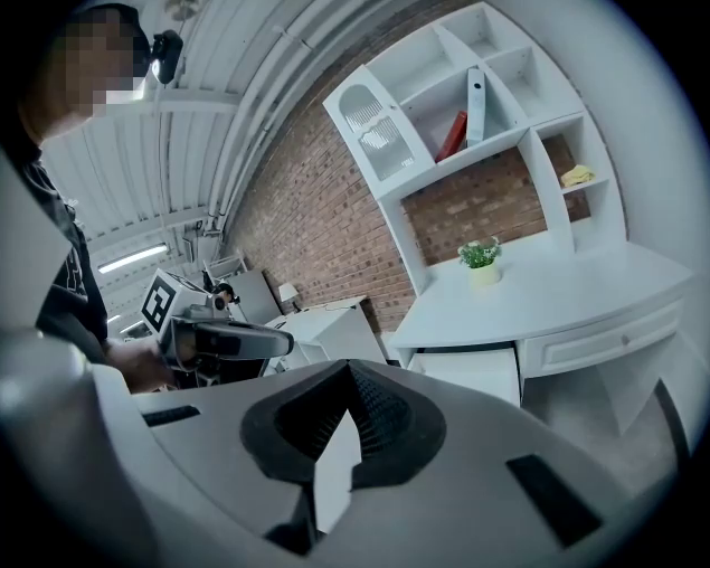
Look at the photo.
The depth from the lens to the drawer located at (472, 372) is 18.9 in.
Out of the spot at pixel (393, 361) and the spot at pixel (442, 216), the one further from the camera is the spot at pixel (393, 361).
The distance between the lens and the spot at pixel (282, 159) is 52.9 in.
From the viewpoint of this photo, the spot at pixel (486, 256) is 22.7 in away.
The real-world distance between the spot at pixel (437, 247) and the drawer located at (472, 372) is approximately 28.1 in.
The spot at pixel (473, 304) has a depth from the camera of 20.6 in.
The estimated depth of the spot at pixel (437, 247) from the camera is 37.5 in.
